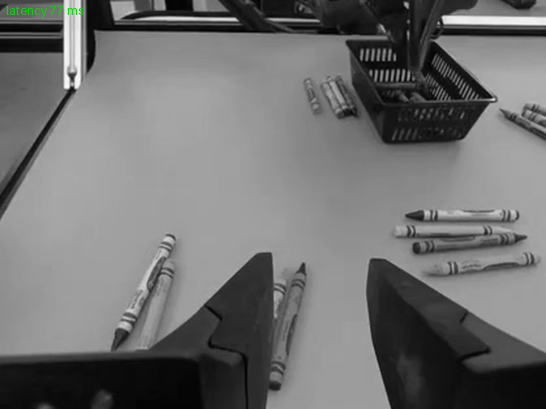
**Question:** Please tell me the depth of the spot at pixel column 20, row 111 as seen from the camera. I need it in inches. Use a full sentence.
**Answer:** From the look of it, the spot at pixel column 20, row 111 is 81.2 in from the camera.

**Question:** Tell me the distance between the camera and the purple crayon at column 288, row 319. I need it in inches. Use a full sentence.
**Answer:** The scene depth at the purple crayon at column 288, row 319 is 10.0 in.

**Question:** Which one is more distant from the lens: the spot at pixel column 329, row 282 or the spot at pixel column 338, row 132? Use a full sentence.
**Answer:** In this photo, of the spot at pixel column 329, row 282 and the spot at pixel column 338, row 132, the more distant one is the spot at pixel column 338, row 132.

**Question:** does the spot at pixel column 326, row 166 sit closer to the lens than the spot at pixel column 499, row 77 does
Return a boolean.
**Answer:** True

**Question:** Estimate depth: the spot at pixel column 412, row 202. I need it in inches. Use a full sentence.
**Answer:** The depth of the spot at pixel column 412, row 202 is 13.6 in.

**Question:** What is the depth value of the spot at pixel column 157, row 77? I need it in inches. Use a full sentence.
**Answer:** The scene depth at the spot at pixel column 157, row 77 is 19.8 in.

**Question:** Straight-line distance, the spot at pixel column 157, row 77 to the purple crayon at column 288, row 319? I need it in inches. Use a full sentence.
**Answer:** Taking depth into account, the spot at pixel column 157, row 77 and the purple crayon at column 288, row 319 are 14.2 in apart.

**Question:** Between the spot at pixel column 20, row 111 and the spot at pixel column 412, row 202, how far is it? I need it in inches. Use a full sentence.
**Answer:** Between the spot at pixel column 412, row 202 and the spot at pixel column 20, row 111, the distance is 87.2 in.

